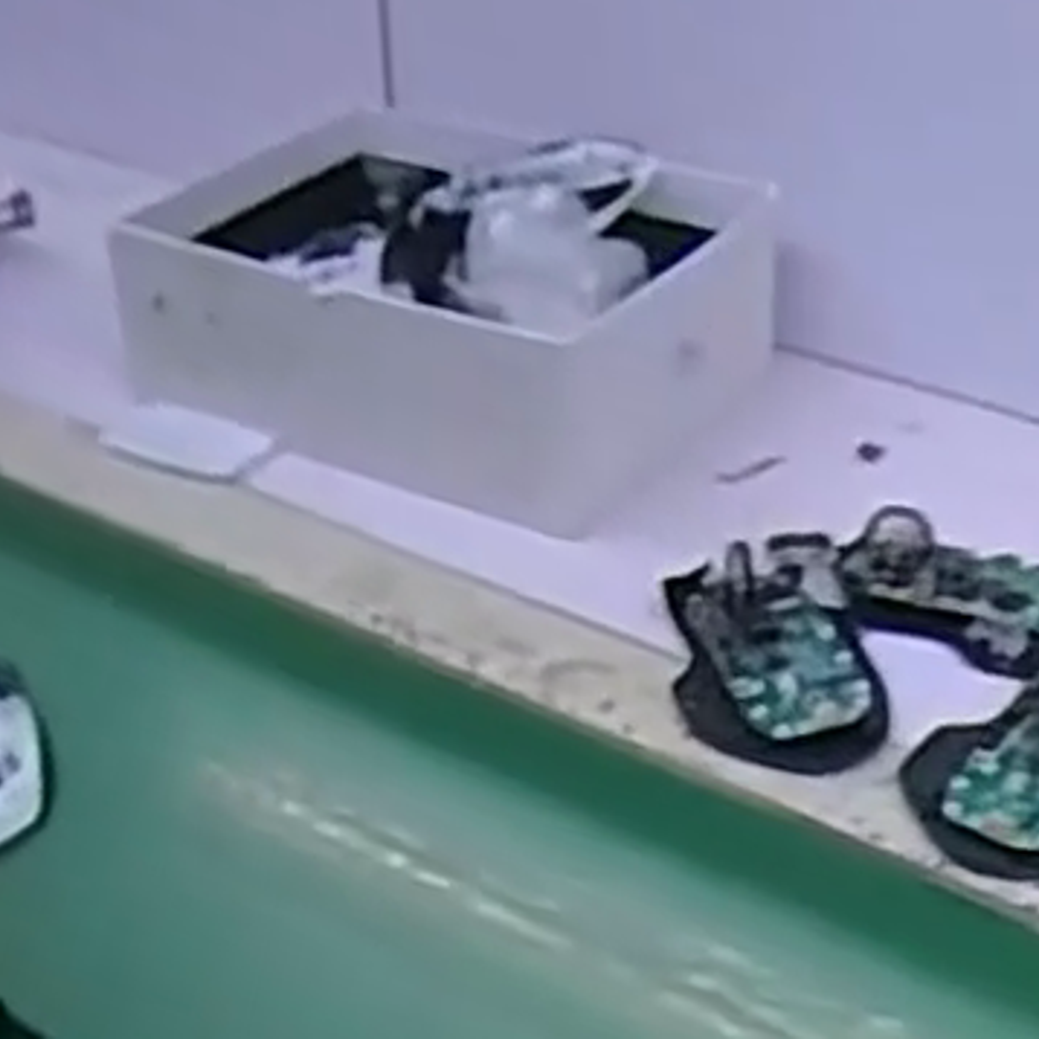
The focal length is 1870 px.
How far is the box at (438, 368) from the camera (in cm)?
85.2
